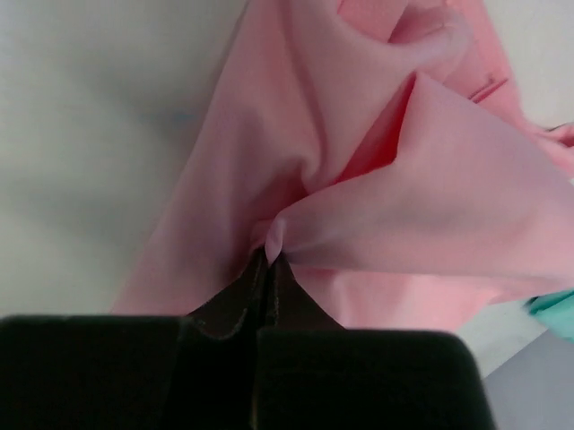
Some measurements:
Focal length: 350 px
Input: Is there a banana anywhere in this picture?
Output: No, there isn't.
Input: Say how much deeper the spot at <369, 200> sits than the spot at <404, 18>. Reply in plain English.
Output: Looks like 2.0 centimetres.
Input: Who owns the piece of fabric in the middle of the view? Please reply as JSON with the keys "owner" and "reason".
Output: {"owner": null, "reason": "The photo doesn't show who the fabric belongs to."}
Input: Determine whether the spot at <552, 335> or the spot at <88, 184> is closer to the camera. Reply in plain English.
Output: The spot at <88, 184>, it seems.
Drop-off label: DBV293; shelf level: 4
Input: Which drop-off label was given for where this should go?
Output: The drop-off label given is DBV293.
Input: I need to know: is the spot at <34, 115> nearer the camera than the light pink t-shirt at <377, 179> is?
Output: Yes.
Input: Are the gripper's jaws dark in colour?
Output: Yes, the jaws at the bottom of the photo look black.
